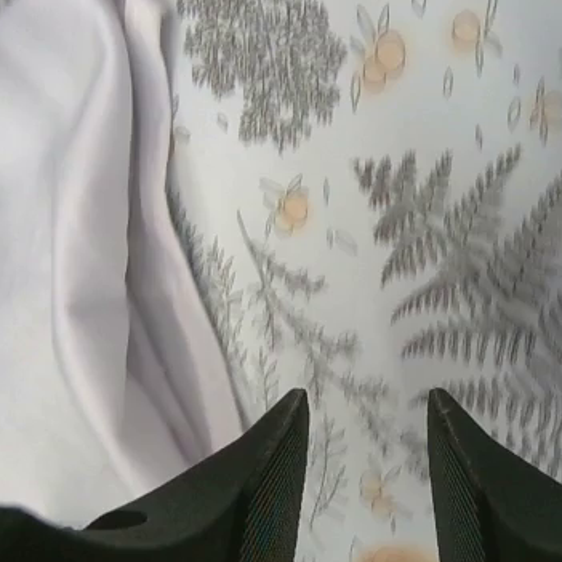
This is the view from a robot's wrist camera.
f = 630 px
fingers to the white cloth located at (10, 264) how far
1. 10.6 cm 2. 16.3 cm 3. 25.1 cm
2.
